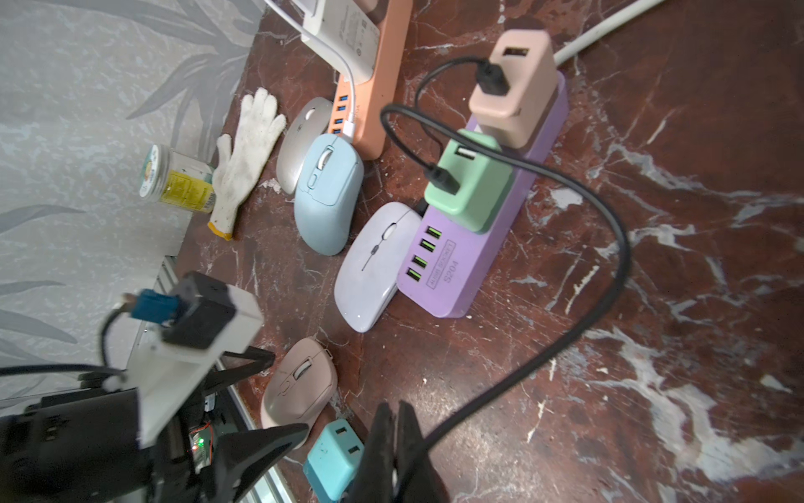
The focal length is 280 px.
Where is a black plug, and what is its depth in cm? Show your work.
Position in the image: (490, 76)
Edges: (483, 63), (498, 95)
Size in pixels = sqrt((498 - 483)^2 + (95 - 63)^2) = 35 px
Physical size: about 1.6 cm
Distance = focal length * physical size / size in pixels = 280 * 1.6 / 35 = 12.8 cm
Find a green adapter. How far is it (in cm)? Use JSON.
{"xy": [481, 175], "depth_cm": 13.8}
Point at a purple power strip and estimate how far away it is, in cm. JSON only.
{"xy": [462, 257], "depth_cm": 18.5}
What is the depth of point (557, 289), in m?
0.178
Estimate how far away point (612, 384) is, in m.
0.157
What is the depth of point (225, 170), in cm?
44.5
